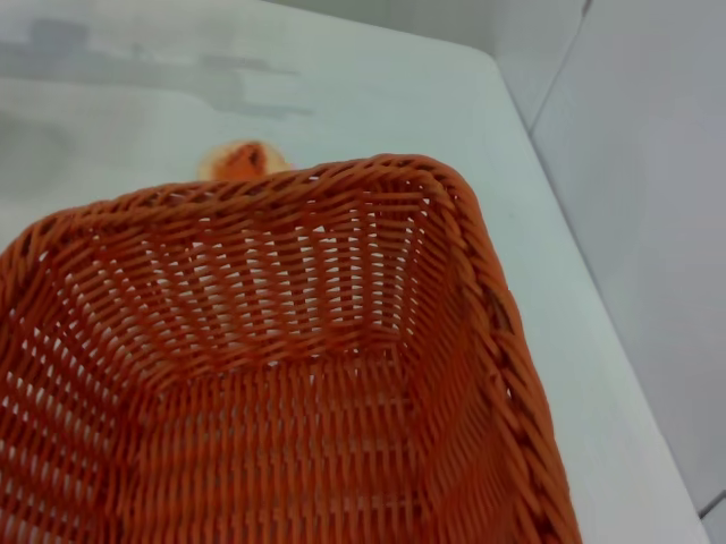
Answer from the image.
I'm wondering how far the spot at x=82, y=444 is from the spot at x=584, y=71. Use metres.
roughly 0.459 metres
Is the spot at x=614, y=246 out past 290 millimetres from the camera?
yes
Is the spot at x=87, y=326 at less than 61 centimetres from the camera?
yes
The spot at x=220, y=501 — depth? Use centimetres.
roughly 32.1 centimetres
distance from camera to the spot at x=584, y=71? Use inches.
roughly 22.0 inches
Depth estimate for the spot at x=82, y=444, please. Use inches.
roughly 12.2 inches
